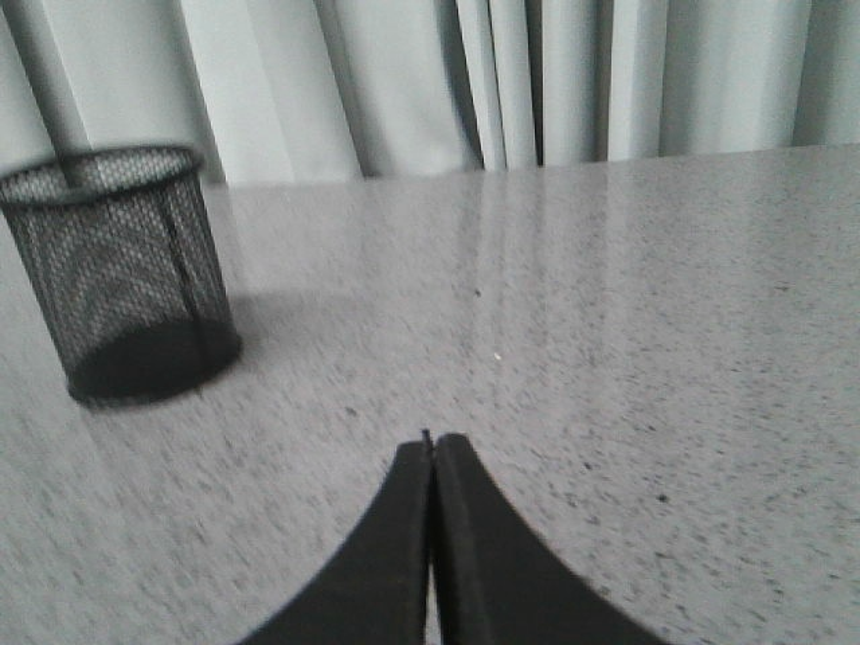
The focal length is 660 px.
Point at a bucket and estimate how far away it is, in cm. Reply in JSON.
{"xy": [121, 269], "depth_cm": 27.1}
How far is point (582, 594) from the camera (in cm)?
6.8
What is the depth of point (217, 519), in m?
0.23
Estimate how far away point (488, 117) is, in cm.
58.9
